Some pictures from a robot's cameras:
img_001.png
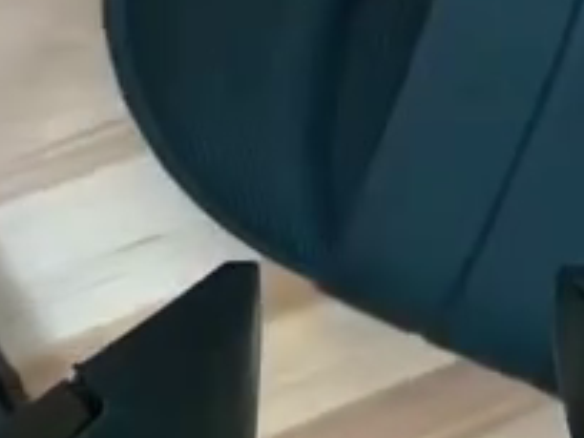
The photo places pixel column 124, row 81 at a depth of 20.5 cm.
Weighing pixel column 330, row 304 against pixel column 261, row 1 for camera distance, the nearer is pixel column 261, row 1.
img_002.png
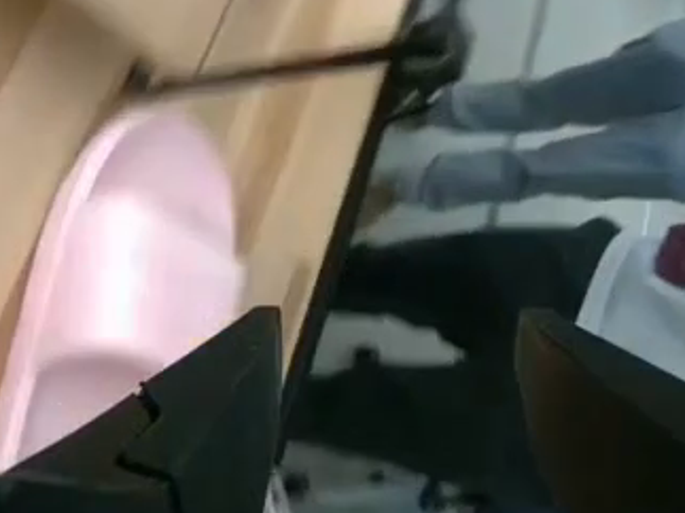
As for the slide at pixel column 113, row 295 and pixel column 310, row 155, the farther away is pixel column 310, row 155.
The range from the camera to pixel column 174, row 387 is 7.6 cm.
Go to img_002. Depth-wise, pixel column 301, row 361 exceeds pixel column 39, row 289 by 17.0 cm.
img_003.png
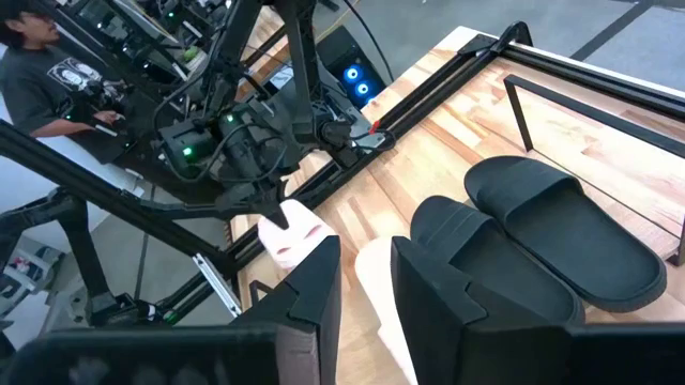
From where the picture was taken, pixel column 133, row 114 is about 174.5 cm away.
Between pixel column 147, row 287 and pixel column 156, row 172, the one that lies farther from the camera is pixel column 147, row 287.
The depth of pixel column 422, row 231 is 46.3 cm.
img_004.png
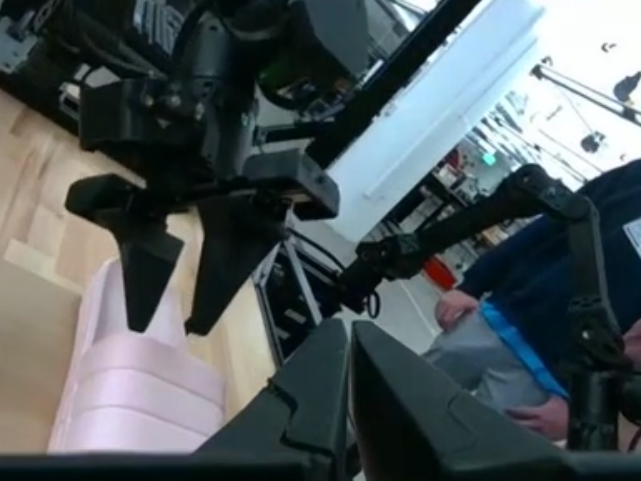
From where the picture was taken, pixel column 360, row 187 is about 417.5 cm away.
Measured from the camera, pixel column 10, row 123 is 61.3 cm away.
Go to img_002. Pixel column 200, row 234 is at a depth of 37.0 cm.
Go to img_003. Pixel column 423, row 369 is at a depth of 7.8 cm.
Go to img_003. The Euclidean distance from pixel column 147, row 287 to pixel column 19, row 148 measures 257.0 cm.
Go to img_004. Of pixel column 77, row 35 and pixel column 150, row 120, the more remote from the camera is pixel column 77, row 35.
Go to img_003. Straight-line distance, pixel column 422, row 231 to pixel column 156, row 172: 165.8 cm.
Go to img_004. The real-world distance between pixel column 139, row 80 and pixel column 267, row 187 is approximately 9.0 cm.
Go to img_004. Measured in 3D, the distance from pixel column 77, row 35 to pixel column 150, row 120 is 46.1 cm.
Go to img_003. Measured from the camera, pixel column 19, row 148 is 50.6 cm away.
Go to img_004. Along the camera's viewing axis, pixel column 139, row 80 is 28.7 cm out.
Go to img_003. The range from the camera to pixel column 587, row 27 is 173.6 cm.
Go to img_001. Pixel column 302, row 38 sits 19.9 cm from the camera.
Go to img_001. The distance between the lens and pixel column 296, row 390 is 23.8 cm.
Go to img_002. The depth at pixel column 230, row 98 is 41.6 cm.
